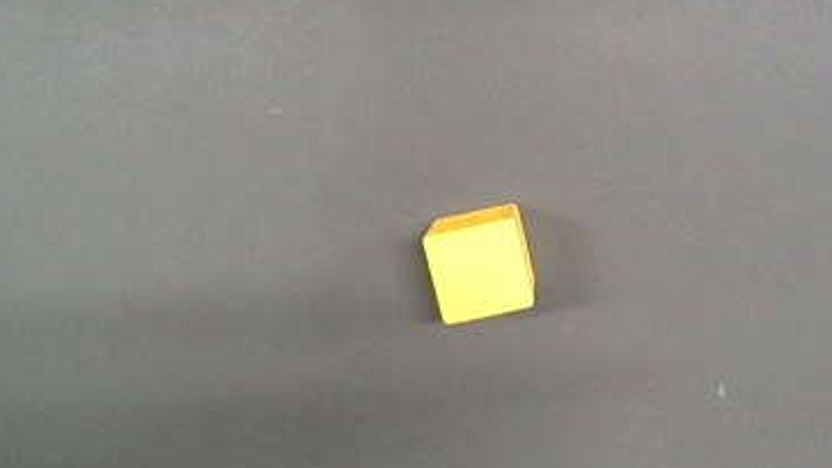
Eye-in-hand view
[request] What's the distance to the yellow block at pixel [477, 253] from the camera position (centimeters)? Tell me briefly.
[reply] Measured from the camera, the yellow block at pixel [477, 253] is 47.5 centimeters away.
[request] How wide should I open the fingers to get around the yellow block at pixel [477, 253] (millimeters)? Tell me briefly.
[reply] For the yellow block at pixel [477, 253], the width is 53 millimeters.
